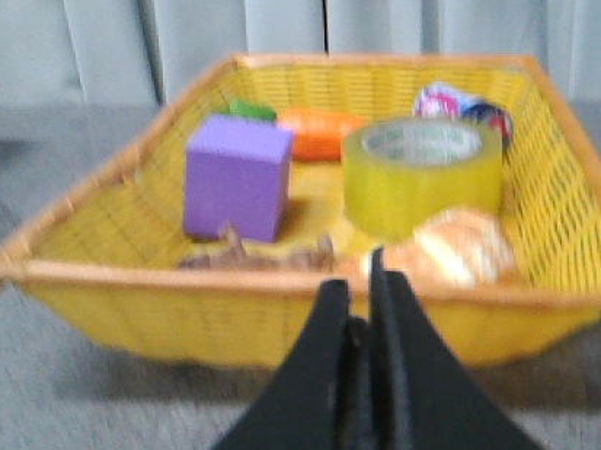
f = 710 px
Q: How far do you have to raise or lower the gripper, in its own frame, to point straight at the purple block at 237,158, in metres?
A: Down: 0.098 m.
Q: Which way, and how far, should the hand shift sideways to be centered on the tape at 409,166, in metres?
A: Right: 0.031 m.
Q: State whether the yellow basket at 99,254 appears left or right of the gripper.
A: Left.
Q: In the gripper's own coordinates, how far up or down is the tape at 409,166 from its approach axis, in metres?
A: Down: 0.105 m.
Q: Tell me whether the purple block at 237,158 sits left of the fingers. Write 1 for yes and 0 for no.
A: 1
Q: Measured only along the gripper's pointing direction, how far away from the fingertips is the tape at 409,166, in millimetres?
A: Approx. 316 mm.
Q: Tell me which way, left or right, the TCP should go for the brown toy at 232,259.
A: Left.
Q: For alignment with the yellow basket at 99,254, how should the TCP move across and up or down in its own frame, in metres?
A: Left: 0.139 m, then down: 0.123 m.
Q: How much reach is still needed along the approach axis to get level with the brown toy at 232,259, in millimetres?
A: Approx. 230 mm.
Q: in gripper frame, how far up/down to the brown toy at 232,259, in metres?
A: Down: 0.122 m.
